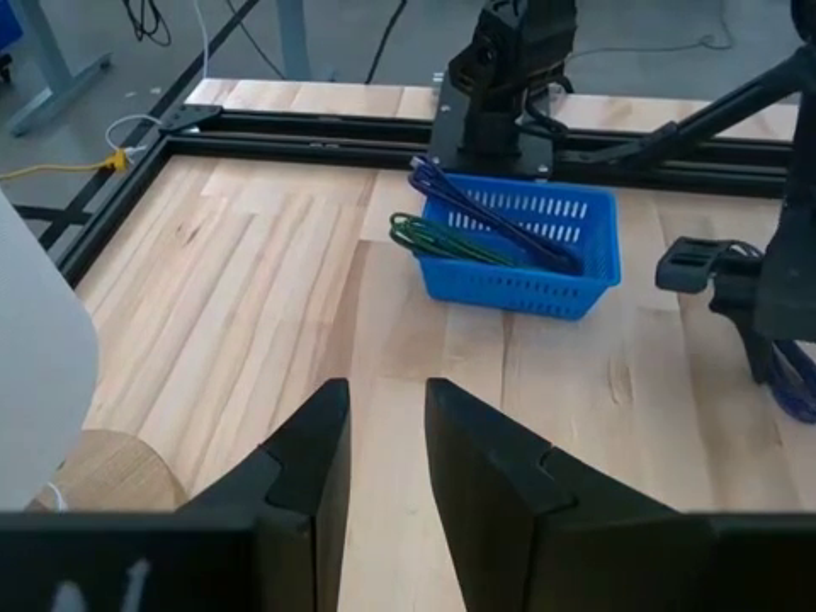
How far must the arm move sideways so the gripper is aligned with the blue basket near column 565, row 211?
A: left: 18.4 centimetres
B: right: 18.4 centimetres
B
